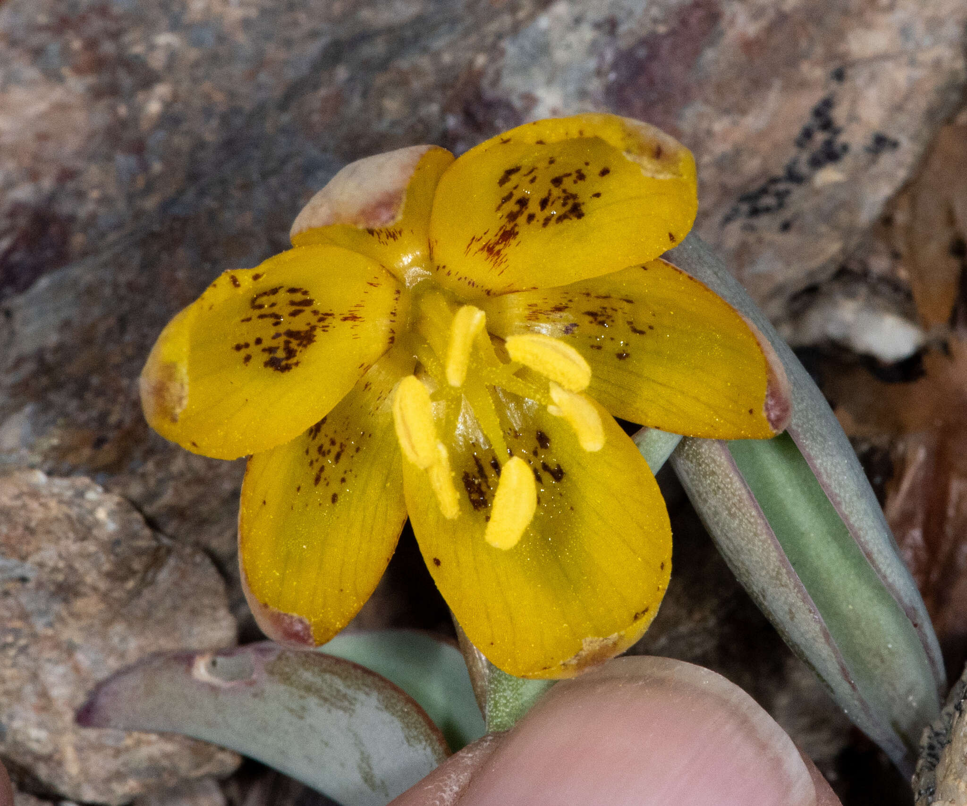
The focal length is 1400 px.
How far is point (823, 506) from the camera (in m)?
0.072
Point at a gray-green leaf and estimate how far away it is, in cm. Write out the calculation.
Pixel: (816, 548)
Endpoints: (673, 250), (909, 768)
Span in the image = √((909 - 673)² + (768 - 250)²) = 569 px
Actual span ≈ 2.9 cm
Distance from the camera = focal length · actual span / span in the image = 1400 · 2.9 / 569 = 7.1 cm
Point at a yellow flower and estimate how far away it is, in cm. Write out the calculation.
Pixel: (470, 386)
Endpoints: (243, 492), (697, 284)
Span in the image = √((697 - 243)² + (492 - 284)²) = 499 px
Actual span ≈ 2.4 cm
Distance from the camera = focal length · actual span / span in the image = 1400 · 2.4 / 499 = 6.7 cm
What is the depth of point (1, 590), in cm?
8.2
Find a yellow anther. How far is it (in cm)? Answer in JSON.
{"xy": [512, 505], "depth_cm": 6.5}
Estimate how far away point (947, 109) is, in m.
0.095
